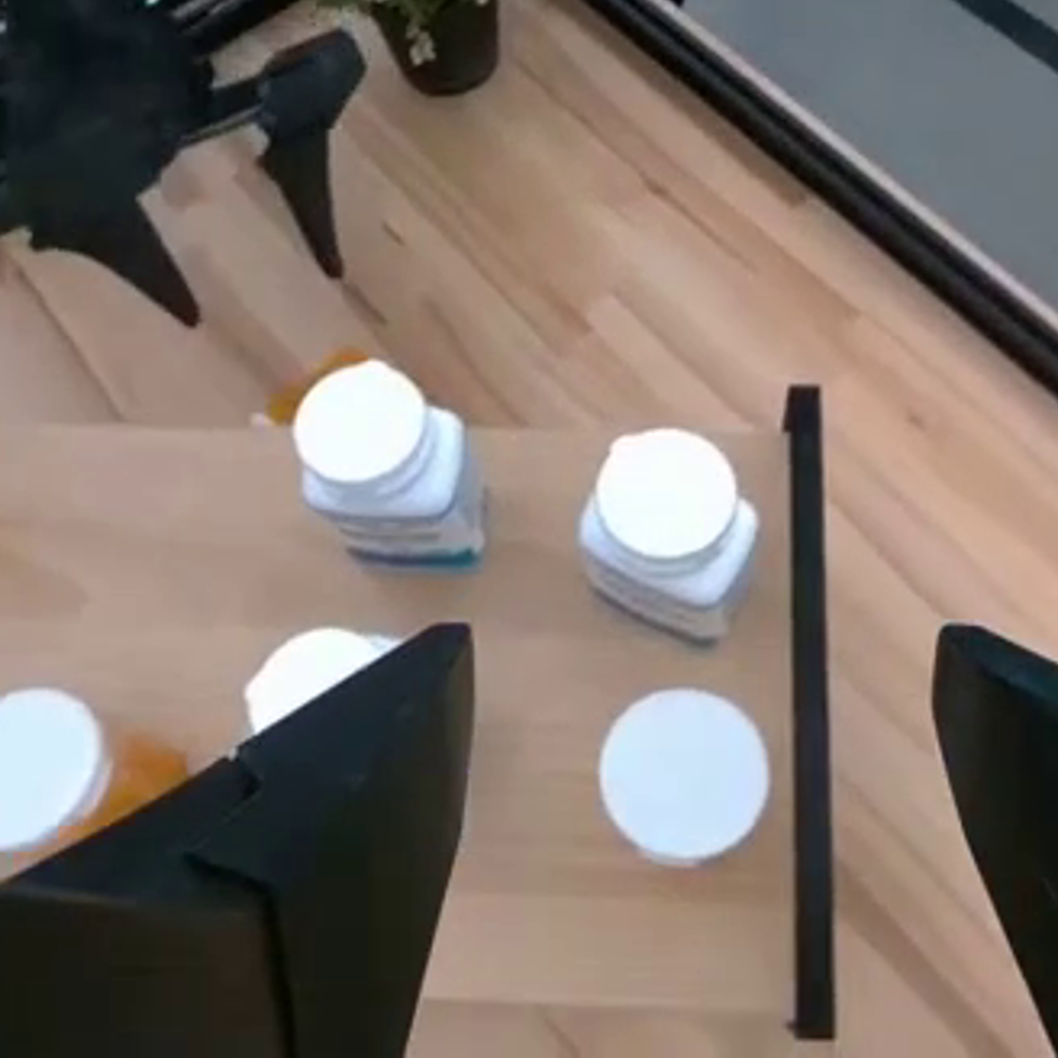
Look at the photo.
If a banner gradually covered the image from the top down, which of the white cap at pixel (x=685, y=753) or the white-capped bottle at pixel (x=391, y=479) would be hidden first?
The white-capped bottle.
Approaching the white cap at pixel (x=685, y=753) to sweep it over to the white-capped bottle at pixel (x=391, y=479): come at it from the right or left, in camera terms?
Right.
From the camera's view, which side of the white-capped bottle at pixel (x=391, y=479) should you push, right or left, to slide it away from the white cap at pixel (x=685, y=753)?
Right.
